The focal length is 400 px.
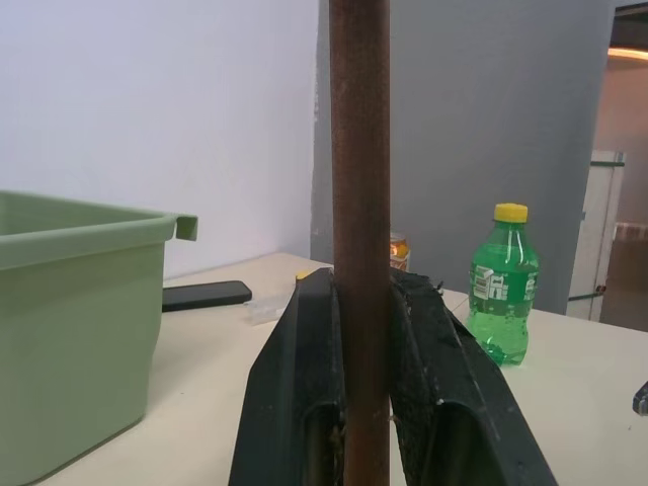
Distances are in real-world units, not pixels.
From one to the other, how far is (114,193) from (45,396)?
0.381 metres

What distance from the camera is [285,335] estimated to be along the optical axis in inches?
2.82

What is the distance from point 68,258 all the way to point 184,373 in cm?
17.6

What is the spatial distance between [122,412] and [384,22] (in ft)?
0.980

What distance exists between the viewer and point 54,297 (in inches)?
8.41

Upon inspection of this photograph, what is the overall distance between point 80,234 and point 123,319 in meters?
0.073

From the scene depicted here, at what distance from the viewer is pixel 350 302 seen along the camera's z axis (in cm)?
8.4

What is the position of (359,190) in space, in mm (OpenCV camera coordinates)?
(7, -11, 80)

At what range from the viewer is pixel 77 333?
233 mm

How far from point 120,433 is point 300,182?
25.82 inches

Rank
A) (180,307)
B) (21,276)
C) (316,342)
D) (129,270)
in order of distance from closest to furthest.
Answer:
(316,342), (21,276), (129,270), (180,307)

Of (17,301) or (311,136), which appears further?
(311,136)

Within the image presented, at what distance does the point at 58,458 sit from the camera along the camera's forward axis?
24.2 centimetres

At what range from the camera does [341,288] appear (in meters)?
0.084

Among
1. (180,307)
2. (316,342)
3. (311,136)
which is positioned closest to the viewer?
(316,342)

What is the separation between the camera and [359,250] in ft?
0.266

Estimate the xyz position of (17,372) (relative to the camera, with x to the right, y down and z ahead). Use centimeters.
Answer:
(-16.6, 6.9, 21.1)

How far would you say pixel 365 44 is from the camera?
0.075m

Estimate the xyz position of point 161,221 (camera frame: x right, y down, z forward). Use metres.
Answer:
(-0.106, -0.015, 0.258)

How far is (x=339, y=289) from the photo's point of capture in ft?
0.278

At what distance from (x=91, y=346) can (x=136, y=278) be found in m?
0.048

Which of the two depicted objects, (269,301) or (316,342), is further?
(269,301)

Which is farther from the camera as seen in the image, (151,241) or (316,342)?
(151,241)
